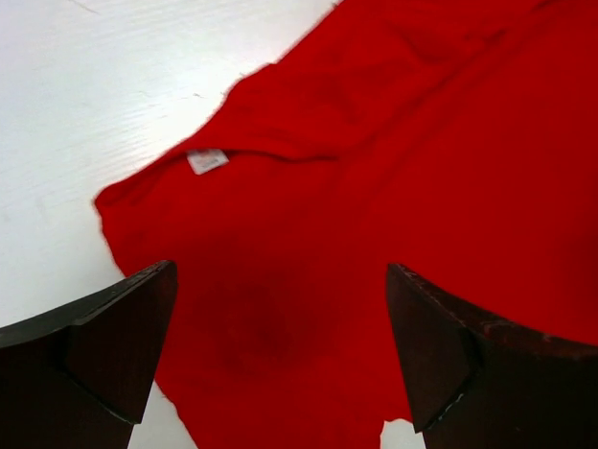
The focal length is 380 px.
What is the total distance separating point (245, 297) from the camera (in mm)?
295

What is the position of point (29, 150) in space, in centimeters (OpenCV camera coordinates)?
(-19.2, -5.3, 26.2)

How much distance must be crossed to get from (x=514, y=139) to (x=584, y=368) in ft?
1.07

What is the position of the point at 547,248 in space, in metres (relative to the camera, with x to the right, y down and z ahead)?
(0.227, 0.022, 0.344)

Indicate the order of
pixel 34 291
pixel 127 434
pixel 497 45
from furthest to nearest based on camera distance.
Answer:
pixel 497 45
pixel 34 291
pixel 127 434

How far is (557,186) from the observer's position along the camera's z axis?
339 millimetres

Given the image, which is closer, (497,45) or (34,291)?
(34,291)

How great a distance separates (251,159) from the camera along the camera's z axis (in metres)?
0.28

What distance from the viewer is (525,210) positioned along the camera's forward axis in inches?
13.21

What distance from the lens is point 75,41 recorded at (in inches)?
10.22

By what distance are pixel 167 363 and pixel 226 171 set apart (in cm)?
15.6

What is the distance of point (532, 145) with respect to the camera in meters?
0.33

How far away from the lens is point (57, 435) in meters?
0.08

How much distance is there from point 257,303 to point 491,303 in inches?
8.31

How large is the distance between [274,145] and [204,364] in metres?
0.18

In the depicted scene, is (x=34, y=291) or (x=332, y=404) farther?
(x=332, y=404)

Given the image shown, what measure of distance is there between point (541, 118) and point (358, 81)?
17.0 centimetres

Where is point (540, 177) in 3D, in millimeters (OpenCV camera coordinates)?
(214, -41, 334)

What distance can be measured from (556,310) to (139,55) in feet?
1.37

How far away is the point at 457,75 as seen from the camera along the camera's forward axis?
1.006 feet

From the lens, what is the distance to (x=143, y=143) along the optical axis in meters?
0.28

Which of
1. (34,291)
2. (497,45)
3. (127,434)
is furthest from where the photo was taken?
(497,45)
